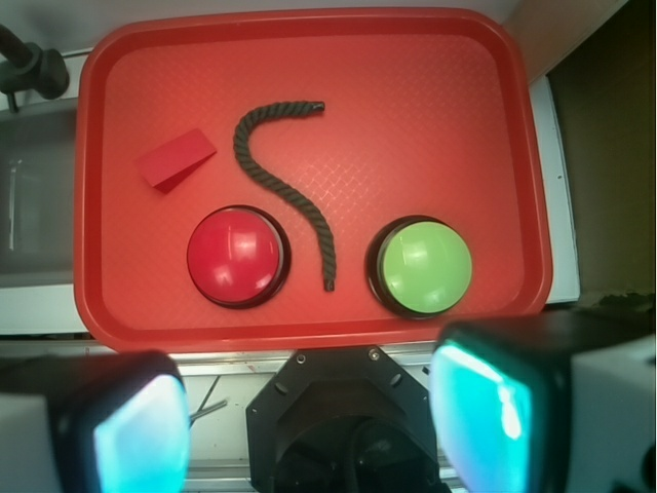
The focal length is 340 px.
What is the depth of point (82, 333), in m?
0.289
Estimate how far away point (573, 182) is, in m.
0.306
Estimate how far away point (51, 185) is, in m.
0.300
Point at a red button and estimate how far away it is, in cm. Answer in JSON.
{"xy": [235, 257], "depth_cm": 26.4}
